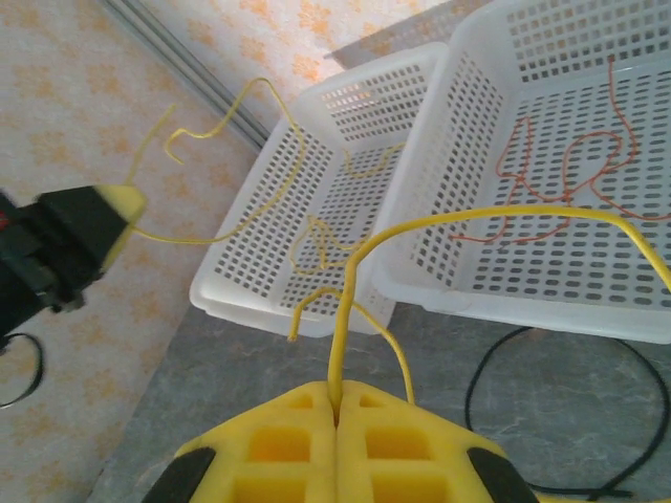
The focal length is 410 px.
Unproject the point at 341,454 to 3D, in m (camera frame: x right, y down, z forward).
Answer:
(0.000, 0.032, 0.063)

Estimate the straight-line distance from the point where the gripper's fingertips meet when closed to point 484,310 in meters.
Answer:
0.192

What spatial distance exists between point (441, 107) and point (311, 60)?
1.040 ft

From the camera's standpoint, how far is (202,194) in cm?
78.1

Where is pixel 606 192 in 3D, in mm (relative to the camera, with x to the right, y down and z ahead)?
(235, -49, 358)

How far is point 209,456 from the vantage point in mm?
62

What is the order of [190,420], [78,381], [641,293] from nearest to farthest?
[641,293] < [190,420] < [78,381]

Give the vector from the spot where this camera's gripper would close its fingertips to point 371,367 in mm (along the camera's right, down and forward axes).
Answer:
(32, 86, 321)

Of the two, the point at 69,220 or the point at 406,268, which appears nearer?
the point at 69,220

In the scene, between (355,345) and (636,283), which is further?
(355,345)

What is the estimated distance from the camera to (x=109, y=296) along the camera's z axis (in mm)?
662

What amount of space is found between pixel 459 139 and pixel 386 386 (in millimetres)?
256

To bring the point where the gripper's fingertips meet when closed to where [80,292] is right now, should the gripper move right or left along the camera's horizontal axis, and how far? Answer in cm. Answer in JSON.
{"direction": "left", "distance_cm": 18.1}

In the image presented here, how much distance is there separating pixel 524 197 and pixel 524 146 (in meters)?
0.069

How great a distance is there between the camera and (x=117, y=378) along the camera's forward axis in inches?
26.55

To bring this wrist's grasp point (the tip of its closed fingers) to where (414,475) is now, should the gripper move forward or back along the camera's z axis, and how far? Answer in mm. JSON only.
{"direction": "back", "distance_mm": 35}

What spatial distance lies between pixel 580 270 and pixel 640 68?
22.8 centimetres

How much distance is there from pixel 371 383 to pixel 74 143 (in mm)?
569

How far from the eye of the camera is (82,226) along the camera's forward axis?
0.887 feet

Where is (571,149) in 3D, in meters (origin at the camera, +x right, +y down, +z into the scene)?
(0.228, -0.097, 0.399)

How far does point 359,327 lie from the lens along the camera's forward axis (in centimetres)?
37.9

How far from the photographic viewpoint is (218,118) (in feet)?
2.628

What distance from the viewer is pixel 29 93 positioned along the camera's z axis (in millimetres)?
578

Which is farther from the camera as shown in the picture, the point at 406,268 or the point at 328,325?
the point at 406,268

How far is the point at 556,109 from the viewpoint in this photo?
435 millimetres

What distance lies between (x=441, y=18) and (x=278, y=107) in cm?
36.5

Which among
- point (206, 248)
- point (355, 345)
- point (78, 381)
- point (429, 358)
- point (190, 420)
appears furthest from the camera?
point (206, 248)
